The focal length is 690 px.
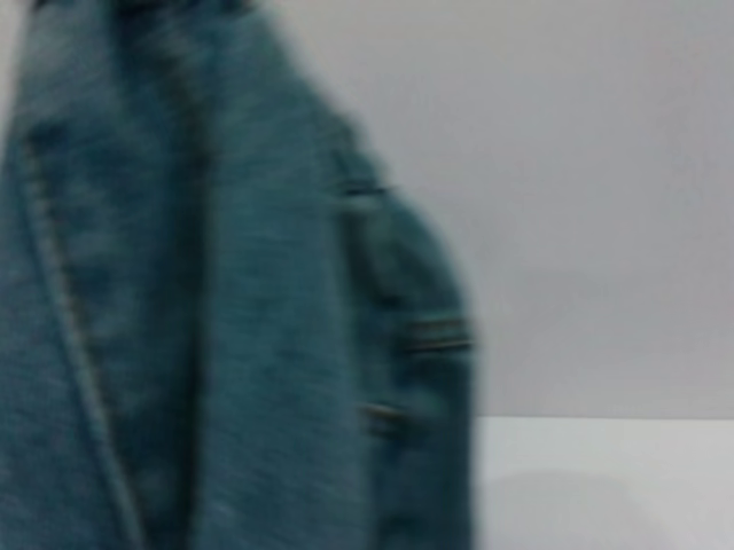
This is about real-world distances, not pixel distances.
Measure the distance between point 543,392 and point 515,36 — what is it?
21.9 centimetres

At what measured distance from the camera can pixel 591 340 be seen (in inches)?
15.94

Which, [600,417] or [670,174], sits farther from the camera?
[600,417]

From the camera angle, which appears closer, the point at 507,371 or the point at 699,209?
the point at 699,209

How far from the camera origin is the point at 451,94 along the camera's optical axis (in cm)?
36.4

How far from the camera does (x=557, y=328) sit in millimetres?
410

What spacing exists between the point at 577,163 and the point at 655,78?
5.4cm

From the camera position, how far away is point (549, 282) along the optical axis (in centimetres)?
39.6

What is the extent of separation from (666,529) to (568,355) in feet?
0.376

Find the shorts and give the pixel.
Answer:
(229, 320)

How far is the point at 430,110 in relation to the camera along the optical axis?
373 mm

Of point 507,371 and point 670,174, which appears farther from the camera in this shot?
point 507,371

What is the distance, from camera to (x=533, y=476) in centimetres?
40.2

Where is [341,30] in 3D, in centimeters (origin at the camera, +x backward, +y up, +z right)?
(-37.2, 13.2, -1.8)

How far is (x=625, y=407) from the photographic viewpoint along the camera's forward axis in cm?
41.8

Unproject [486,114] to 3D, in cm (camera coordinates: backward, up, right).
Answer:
(-36.1, 8.5, 5.8)

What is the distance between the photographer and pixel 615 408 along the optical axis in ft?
1.384
